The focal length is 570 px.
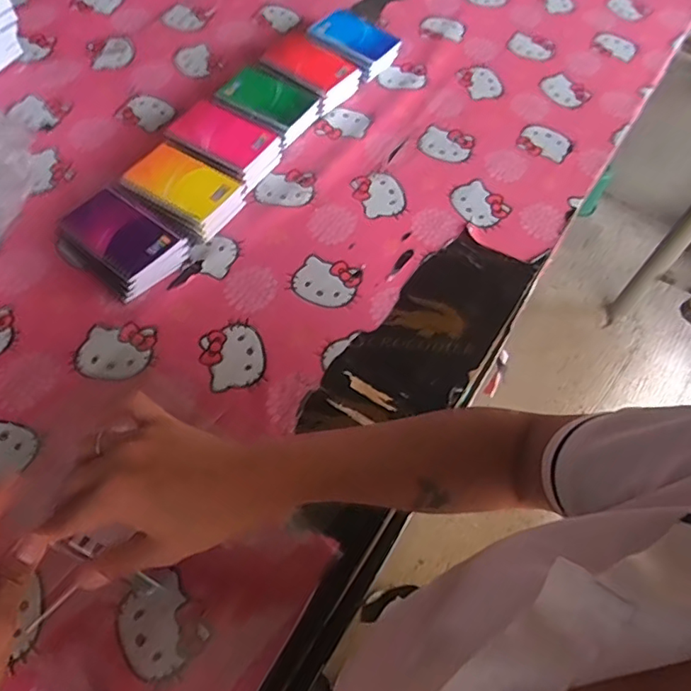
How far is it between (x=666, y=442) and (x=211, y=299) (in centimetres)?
51.9

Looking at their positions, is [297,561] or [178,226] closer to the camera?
[297,561]

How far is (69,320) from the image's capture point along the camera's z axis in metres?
0.660

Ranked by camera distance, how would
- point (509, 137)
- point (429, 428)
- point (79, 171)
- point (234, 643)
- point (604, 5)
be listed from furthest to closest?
point (604, 5)
point (509, 137)
point (79, 171)
point (234, 643)
point (429, 428)

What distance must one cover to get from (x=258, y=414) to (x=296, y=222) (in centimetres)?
28.1

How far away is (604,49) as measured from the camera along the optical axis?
107.9cm

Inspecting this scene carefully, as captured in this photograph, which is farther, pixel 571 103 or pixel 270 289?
pixel 571 103

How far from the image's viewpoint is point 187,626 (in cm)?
50.5

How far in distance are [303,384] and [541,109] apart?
0.642 metres

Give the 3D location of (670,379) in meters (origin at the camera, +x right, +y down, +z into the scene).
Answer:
(1.066, 0.113, 1.866)

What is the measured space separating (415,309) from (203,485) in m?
0.421

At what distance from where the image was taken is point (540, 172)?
33.95 inches

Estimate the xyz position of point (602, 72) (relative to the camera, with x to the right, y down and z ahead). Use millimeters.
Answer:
(464, -492, 1025)

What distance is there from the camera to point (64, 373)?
2.049ft

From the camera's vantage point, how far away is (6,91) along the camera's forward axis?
2.901ft

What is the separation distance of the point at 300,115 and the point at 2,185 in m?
0.410

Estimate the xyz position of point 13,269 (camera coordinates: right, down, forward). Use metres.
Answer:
(-0.405, -0.093, 0.694)

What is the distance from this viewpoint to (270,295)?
695mm

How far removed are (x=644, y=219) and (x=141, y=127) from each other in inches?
81.07

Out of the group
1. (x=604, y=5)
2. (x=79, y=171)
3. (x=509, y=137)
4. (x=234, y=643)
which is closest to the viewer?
(x=234, y=643)

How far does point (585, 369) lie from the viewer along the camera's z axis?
1.810 metres

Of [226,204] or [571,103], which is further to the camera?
[571,103]

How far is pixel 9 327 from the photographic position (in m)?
0.653
